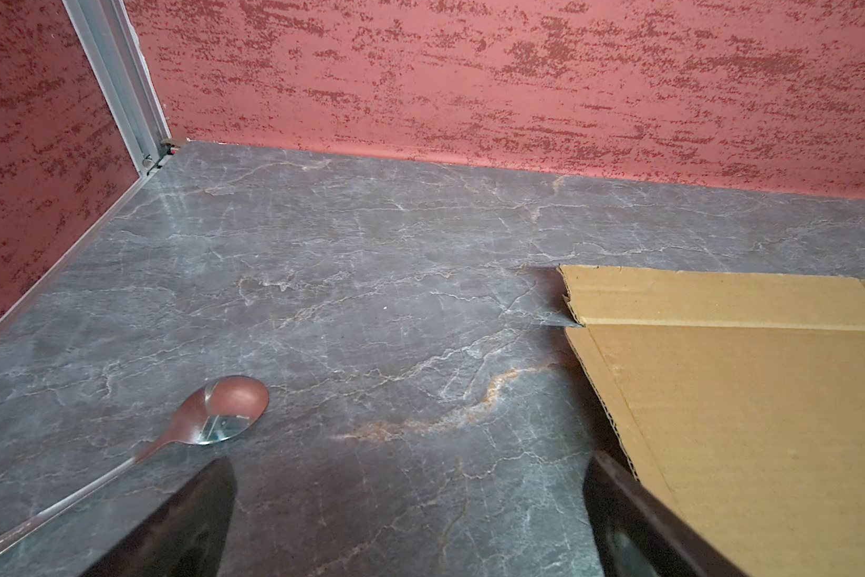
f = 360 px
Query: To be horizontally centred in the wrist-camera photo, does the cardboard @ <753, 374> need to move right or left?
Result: Left
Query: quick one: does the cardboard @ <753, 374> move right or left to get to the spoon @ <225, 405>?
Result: Left
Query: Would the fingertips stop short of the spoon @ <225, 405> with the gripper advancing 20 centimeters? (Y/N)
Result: N
